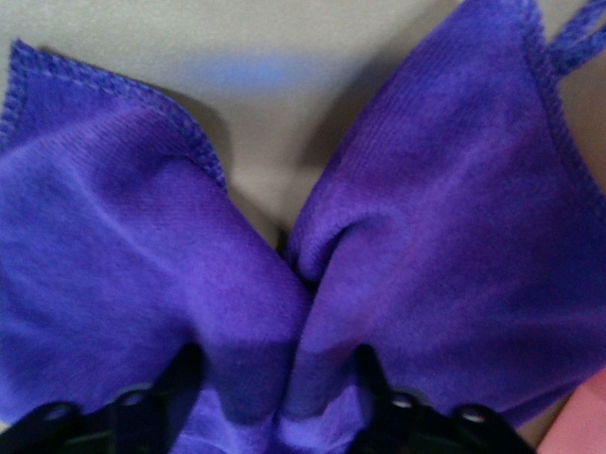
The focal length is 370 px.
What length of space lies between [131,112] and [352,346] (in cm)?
10.2

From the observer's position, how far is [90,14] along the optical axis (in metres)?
0.10

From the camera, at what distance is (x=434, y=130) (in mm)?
101

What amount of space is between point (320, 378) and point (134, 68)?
112 millimetres

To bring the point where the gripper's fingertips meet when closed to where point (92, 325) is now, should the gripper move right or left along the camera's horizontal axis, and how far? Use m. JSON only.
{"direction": "left", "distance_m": 0.067}

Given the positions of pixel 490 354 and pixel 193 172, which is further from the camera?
pixel 490 354

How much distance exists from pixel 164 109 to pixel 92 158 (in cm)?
2.4

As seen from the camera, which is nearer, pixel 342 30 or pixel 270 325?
pixel 342 30

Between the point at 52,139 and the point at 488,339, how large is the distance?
0.16m

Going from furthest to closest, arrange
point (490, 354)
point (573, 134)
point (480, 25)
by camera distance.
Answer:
1. point (490, 354)
2. point (573, 134)
3. point (480, 25)

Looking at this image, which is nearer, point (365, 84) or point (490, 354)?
point (365, 84)

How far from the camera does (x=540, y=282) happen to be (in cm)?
13.5

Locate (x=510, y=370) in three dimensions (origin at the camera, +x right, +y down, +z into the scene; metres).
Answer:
(0.082, 0.057, 0.145)

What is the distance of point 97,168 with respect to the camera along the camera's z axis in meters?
0.10

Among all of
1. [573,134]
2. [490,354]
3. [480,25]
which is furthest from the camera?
[490,354]

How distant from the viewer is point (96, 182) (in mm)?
99

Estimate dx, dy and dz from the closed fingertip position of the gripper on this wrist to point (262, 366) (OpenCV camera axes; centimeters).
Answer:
(-0.4, -1.3, -3.9)

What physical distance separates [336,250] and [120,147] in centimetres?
6.8

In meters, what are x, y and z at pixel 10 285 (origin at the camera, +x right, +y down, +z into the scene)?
(-0.099, 0.019, 0.122)

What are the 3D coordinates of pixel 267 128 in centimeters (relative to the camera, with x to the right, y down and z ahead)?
(-1.1, -3.0, 11.0)

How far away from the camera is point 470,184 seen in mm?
116

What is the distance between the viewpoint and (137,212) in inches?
4.01

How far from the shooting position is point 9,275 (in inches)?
4.73

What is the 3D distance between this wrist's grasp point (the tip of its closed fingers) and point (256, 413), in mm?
34

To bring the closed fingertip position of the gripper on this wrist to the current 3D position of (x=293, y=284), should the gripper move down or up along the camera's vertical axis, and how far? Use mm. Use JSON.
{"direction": "up", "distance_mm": 42}

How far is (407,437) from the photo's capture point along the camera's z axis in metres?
0.09

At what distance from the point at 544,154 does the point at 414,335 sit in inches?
3.02
